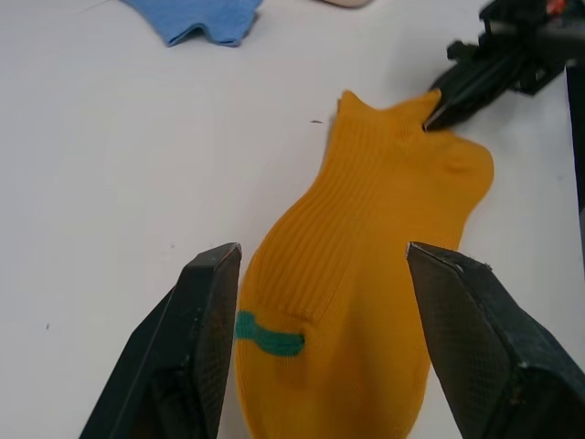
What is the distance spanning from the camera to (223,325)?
7.5cm

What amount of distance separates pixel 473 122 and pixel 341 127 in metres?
0.11

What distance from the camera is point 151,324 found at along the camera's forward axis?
2.55 inches

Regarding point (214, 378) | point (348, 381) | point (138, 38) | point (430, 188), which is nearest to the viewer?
point (214, 378)

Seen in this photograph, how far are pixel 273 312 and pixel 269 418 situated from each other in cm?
3.3

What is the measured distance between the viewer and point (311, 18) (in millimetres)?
333

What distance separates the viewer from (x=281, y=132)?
22.3cm

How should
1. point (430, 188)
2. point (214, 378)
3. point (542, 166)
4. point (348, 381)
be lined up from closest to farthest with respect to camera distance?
point (214, 378) → point (348, 381) → point (430, 188) → point (542, 166)

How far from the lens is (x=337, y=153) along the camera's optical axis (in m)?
0.19

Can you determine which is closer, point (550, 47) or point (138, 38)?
point (550, 47)

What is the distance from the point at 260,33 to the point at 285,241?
23.2 centimetres

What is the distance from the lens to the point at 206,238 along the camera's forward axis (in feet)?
0.55

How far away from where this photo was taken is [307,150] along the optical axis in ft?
0.71

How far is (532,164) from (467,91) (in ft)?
0.22

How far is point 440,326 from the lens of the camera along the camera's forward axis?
0.259ft

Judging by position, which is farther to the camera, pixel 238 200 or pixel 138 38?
pixel 138 38

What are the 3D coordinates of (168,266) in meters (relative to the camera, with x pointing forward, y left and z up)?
(0.157, 0.053, -0.021)

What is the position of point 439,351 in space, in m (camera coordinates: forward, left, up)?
(0.079, -0.034, -0.030)

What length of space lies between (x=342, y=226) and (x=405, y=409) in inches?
2.92

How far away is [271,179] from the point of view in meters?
0.20

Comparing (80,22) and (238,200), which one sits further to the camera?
(80,22)

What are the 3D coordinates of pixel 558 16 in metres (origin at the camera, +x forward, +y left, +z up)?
(0.193, -0.148, 0.110)

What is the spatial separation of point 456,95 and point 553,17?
61 millimetres
